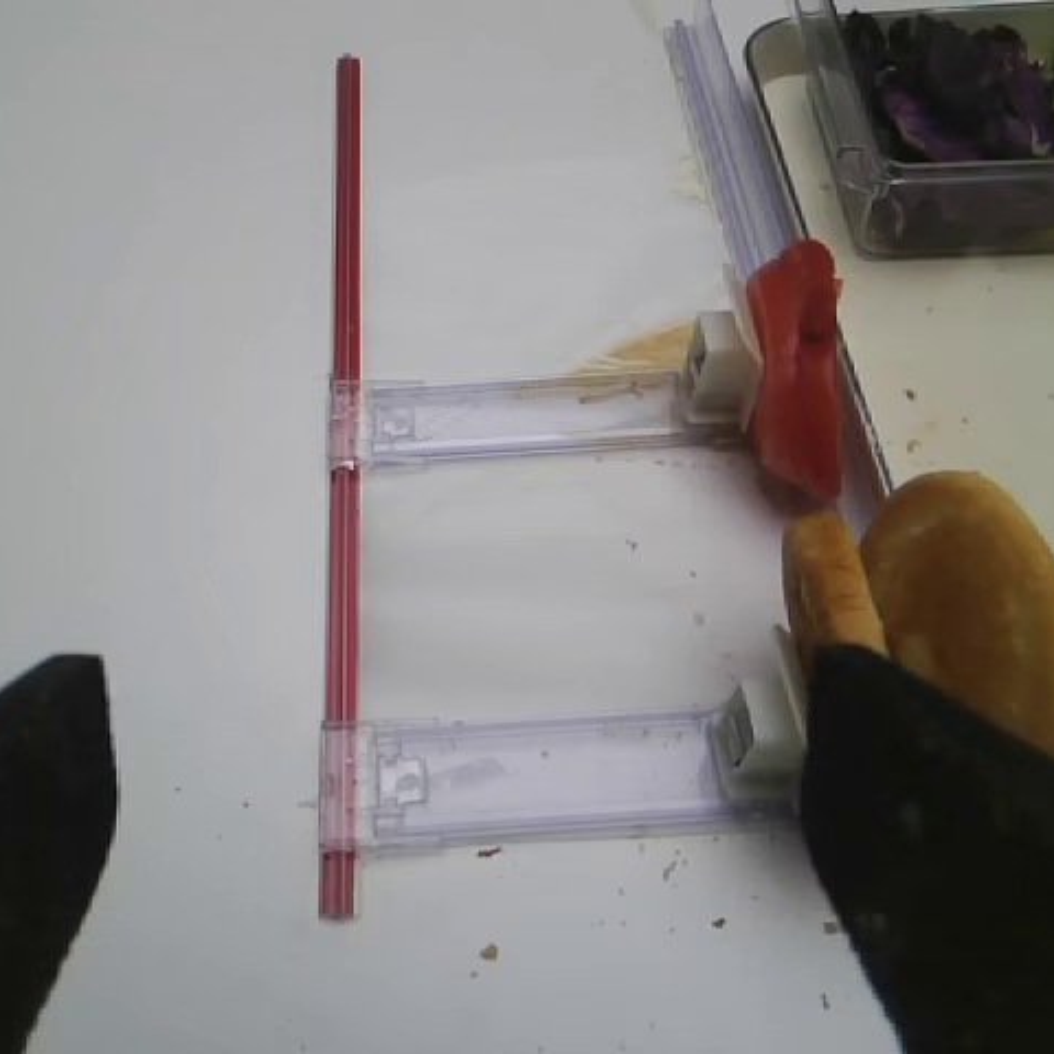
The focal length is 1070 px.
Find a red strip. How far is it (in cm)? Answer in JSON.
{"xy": [345, 495], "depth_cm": 39.1}
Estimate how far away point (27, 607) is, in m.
0.370
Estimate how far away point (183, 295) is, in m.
0.449
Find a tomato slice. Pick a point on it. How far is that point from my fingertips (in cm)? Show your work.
Where the fingertips would meet: at (461, 724), depth ≈ 12.1 cm
Tomato slice: at (793, 295), depth ≈ 35.4 cm
Ahead = object depth − fingertip depth = 35.4 − 12.1 = 23.3 cm
Right of the fingertips ≈ 11.1 cm
Down from the fingertips ≈ -8.7 cm
Distance = √(ahead² + right² + down²) = √(23.3² + 11.1² + (-8.7)²) = 27.2 cm
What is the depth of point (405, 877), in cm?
31.6
